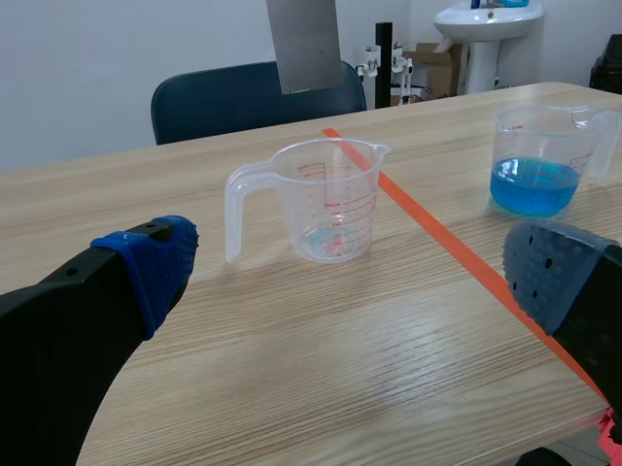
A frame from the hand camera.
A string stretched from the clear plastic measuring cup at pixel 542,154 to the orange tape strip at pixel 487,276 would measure 0.132 metres.
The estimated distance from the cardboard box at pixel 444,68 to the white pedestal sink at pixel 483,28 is 0.362 metres.
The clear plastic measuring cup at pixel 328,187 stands 0.088 metres high.
